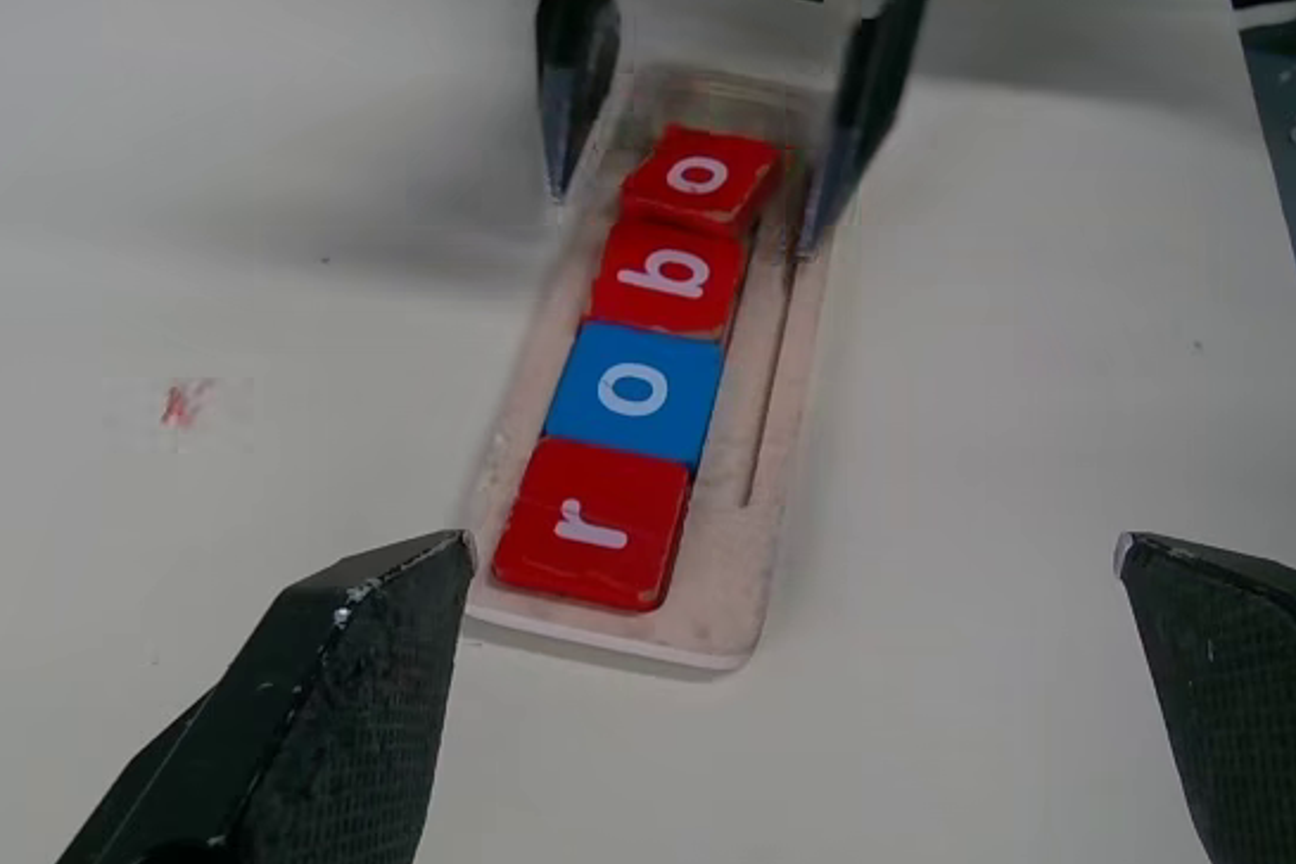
**Question:** Along the viewing direction, how far away is the red tile at x=596, y=516? Round it.
**Answer:** 7 in

